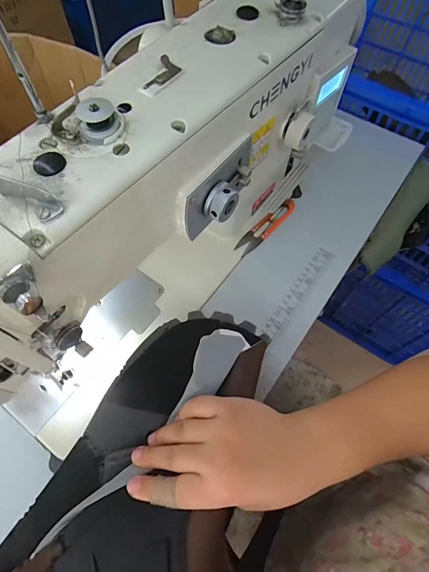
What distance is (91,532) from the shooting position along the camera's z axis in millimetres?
244

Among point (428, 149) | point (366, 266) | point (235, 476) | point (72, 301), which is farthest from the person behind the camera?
point (428, 149)

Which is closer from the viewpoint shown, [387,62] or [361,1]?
[361,1]

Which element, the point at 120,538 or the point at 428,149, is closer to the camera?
the point at 120,538

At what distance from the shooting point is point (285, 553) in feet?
1.336

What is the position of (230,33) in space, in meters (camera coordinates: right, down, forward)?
(0.014, -0.225, 0.295)

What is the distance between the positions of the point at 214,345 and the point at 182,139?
0.178 metres

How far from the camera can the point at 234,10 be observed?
310 millimetres

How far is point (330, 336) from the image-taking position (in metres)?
1.183

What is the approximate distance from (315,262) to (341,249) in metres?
0.041

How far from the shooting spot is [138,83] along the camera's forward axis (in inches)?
10.35

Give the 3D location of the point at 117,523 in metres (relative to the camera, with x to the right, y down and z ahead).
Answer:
(-0.072, 0.176, 0.246)

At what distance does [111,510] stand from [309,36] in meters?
0.435

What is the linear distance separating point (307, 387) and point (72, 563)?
1.381ft

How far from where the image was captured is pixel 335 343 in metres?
1.180

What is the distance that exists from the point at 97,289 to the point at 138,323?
144 millimetres

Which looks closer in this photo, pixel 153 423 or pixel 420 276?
pixel 153 423

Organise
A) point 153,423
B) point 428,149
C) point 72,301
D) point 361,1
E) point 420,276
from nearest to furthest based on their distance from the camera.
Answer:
point 72,301 < point 153,423 < point 361,1 < point 428,149 < point 420,276

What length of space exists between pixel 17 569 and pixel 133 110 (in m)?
0.332

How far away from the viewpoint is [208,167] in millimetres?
301

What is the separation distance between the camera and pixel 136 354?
339 mm

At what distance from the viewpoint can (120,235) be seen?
0.257 metres

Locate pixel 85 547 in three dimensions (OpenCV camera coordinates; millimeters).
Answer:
(-93, 187, 237)
